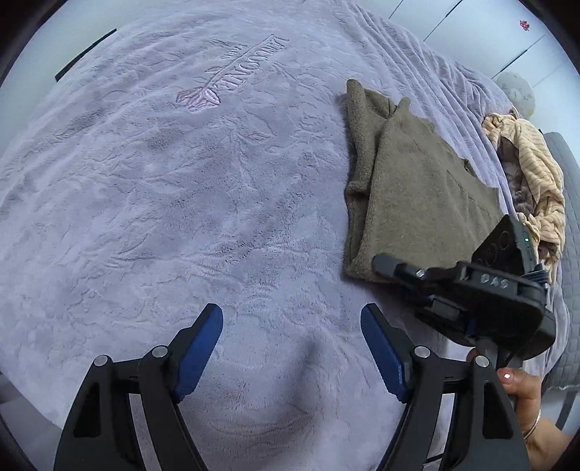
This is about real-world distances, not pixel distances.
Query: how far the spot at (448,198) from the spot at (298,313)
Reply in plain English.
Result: The distance is about 260 mm.
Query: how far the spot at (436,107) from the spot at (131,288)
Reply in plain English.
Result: The distance is about 631 mm.
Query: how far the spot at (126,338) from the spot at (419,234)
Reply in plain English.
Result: The distance is about 271 mm.
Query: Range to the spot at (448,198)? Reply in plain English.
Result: Its depth is about 250 mm.
